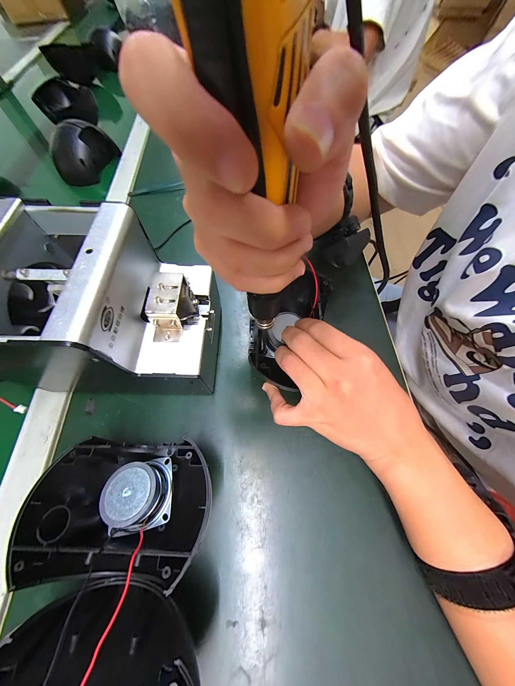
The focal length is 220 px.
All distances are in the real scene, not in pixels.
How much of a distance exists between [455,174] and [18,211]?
0.418m

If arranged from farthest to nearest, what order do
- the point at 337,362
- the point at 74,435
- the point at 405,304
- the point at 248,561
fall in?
the point at 405,304
the point at 74,435
the point at 248,561
the point at 337,362

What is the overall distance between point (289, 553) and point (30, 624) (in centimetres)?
17.9

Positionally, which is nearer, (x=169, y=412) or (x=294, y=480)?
(x=294, y=480)

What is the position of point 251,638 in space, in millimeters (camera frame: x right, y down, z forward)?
(-4, 236, 175)

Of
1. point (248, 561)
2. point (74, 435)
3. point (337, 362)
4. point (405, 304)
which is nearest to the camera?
point (337, 362)

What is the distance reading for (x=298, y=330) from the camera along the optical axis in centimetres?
18.5

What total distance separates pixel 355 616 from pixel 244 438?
0.546ft

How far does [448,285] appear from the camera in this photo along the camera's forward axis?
0.804ft

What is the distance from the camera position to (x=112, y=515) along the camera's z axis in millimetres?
166

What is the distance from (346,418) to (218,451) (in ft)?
0.458

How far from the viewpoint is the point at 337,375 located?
0.510 ft

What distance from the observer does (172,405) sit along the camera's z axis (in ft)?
0.818

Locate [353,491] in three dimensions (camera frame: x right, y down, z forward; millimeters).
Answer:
(96, 147, 217)

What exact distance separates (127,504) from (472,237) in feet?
1.312

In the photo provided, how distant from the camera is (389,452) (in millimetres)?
169

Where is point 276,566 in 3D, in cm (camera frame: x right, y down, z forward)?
(1.7, 19.8, 19.3)

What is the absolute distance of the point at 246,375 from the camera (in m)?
0.265

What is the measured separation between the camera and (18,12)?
104.3 cm

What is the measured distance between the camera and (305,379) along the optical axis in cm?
16.6

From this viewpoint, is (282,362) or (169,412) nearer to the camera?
(282,362)

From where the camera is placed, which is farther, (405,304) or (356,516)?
(405,304)

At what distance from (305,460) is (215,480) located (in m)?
0.094
